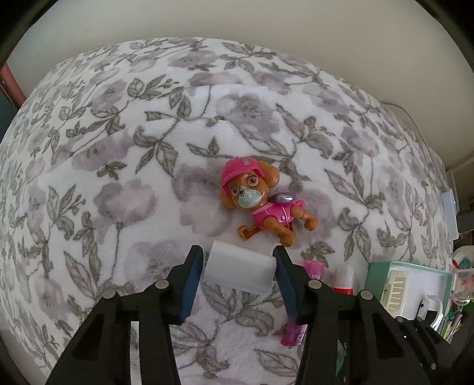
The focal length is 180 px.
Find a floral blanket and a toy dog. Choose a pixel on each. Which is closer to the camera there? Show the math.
Floral blanket: pixel (114, 154), depth: about 15.2 cm
Toy dog: pixel (249, 179), depth: about 12.8 cm
Comparison: 12.8 < 15.2
Closer: toy dog
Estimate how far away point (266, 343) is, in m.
0.124
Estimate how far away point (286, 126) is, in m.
0.181
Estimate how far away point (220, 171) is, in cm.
15.8
